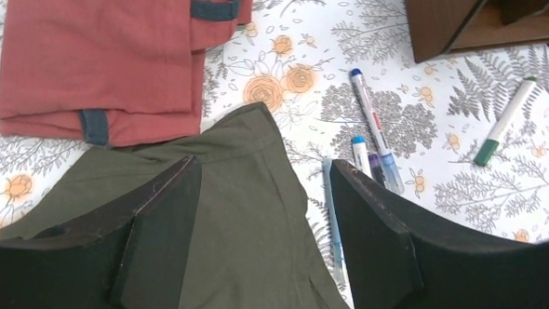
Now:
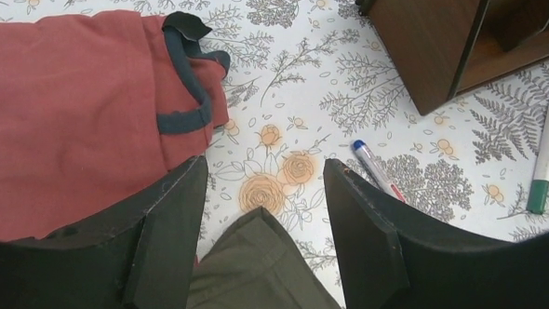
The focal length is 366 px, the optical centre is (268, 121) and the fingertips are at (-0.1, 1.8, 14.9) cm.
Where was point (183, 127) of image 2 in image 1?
[213, 16]
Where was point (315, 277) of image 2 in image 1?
[292, 169]
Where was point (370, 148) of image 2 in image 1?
[364, 78]
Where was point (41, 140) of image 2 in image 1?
out of view
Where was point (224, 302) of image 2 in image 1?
[216, 167]
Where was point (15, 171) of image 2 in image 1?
[57, 16]
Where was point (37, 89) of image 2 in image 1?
out of view
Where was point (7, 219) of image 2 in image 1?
[46, 56]
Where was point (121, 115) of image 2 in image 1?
out of view
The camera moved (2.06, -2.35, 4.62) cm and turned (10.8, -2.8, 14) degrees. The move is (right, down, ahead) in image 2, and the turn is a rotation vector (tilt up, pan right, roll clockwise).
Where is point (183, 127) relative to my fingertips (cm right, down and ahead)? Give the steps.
Match in image 1: (213, 16)
Lens distortion: small
Corrected for the turn = (213, 16) rotated by (-10.8, 2.8, -14) degrees = (218, 101)
Parallax in x = 218 − 183 = 35 px
Pixels from centre = 218 − 268 = -50 px
Depth = (focal length × move right − pixels from centre × move ahead) / parallax = (366 × 2.06 − (-50) × 4.62) / 35 = (753.96 − (-231)) / 35 = 984.96 / 35 = 28.1 cm
Right of the camera = (x − centre x) × depth / focal length = (183 − 268) × 28.1 / 366 = -6.5 cm
Down from the camera = (y − centre y) × depth / focal length = (127 − 121) × 28.1 / 366 = 0.5 cm
Offset = (right, down, depth) − fingertips = (-6.5, 0.5, 28.1) − (-0.1, 1.8, 14.9) = (-6.4, -1.3, 13.2) cm
Between the fingers? no
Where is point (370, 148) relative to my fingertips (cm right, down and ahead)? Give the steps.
Match in image 1: (364, 78)
Lens distortion: small
Corrected for the turn = (364, 78) rotated by (-10.8, 2.8, -14) degrees = (377, 122)
Parallax in y = 122 − 148 = -26 px
Pixels from centre = 122 − 121 = 1 px
Depth = (focal length × move down − pixels from centre × move ahead) / parallax = (366 × (-2.35) − 1 × 4.62) / (-26) = (-860.1 − 4.62) / (-26) = -864.72 / (-26) = 33.3 cm
Right of the camera = (x − centre x) × depth / focal length = (370 − 268) × 33.3 / 366 = 9.3 cm
Down from the camera = (y − centre y) × depth / focal length = (148 − 121) × 33.3 / 366 = 2.5 cm
Offset = (right, down, depth) − fingertips = (9.3, 2.5, 33.3) − (-0.1, 1.8, 14.9) = (9.4, 0.7, 18.4) cm
Between the fingers? no
